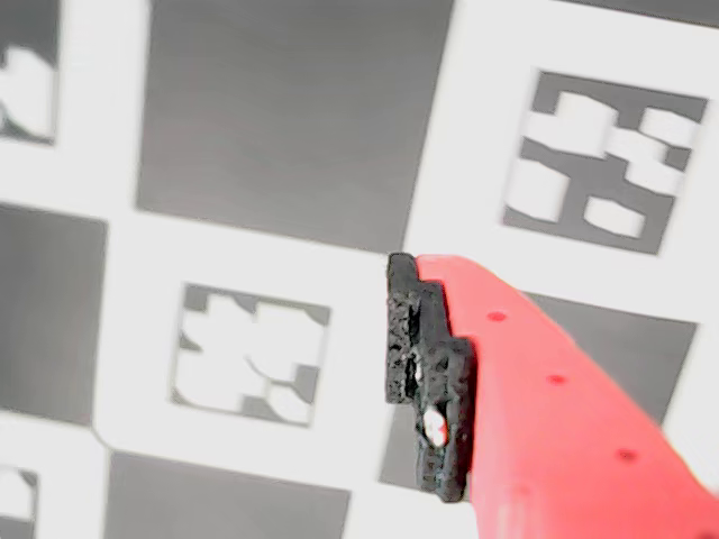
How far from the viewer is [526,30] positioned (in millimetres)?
150

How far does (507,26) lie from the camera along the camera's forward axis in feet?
0.49

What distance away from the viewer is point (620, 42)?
5.86 inches
